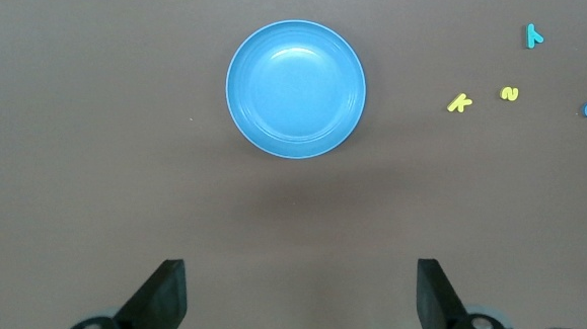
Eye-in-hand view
**Question:** How broad is the blue plate at (296, 79)?
[A] 8 inches
[B] 13 inches
[C] 23 inches
**Answer:** [A]

**Question:** The blue plate at (296, 79) is how far from the camera?
[A] 22 inches
[B] 45 inches
[C] 91 inches
[D] 185 inches
**Answer:** [A]

